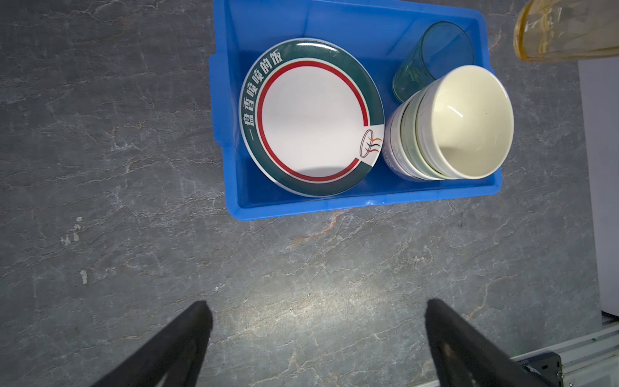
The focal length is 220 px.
### From this vantage point, how far off is point <460, 148>?
284 millimetres

### Between point <521, 345> and point <499, 120>, which is nearer the lens?
Point <499, 120>

### Camera distance of point <69, 15>?
287 millimetres

